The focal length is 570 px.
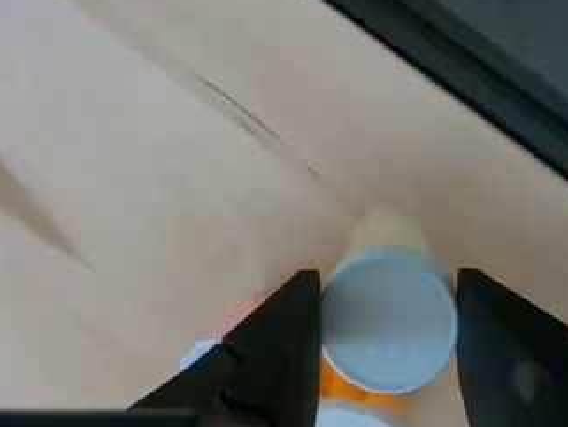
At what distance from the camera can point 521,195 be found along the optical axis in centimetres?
19.1

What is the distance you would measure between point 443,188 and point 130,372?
13.0 centimetres

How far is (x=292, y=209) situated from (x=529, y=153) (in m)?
0.085

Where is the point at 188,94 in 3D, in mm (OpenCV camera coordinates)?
(-33, -42, 205)

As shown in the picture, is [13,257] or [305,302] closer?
[305,302]

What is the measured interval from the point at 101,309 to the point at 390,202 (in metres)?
0.110

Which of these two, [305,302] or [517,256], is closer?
[305,302]

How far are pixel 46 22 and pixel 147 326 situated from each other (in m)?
0.114

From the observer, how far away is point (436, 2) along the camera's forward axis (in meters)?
0.191

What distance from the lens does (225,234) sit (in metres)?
0.206

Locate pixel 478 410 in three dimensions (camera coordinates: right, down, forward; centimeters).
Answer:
(3.1, 3.1, 9.0)

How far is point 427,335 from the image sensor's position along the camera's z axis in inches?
3.89

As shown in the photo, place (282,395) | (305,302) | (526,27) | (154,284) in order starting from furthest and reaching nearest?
(154,284)
(526,27)
(305,302)
(282,395)

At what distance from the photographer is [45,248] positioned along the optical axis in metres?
0.216

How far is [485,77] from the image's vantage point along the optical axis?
0.626 feet

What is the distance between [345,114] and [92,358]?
0.416 feet

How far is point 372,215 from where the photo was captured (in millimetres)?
199

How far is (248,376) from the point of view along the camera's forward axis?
0.219 ft

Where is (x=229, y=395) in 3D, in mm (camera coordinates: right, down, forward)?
(-6, 19, 62)

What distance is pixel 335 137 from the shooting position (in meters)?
0.199

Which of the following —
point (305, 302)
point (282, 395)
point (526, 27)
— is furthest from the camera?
point (526, 27)

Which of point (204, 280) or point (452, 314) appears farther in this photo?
point (204, 280)

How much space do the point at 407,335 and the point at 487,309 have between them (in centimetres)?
1.8
